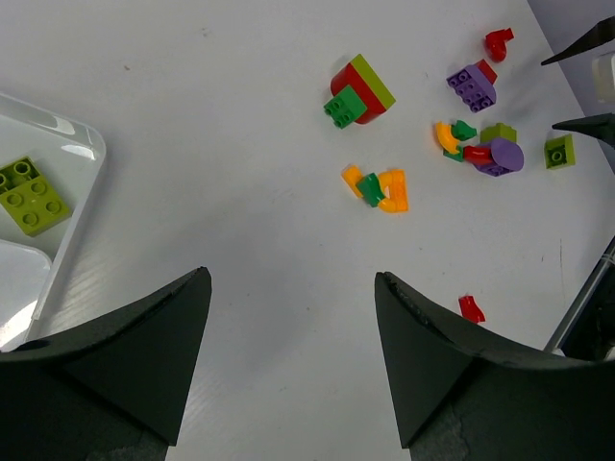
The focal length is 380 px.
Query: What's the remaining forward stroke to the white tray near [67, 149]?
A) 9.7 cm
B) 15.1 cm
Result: B
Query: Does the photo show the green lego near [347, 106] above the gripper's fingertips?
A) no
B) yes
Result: B
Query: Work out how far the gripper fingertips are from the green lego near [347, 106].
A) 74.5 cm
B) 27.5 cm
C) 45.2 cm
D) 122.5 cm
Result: B
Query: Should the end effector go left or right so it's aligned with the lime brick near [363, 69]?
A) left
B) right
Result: B
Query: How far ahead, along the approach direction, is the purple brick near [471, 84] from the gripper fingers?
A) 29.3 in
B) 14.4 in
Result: B
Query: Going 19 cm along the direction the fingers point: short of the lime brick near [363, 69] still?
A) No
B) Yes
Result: B
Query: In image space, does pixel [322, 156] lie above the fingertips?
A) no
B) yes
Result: B
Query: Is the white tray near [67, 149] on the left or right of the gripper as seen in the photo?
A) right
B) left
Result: B
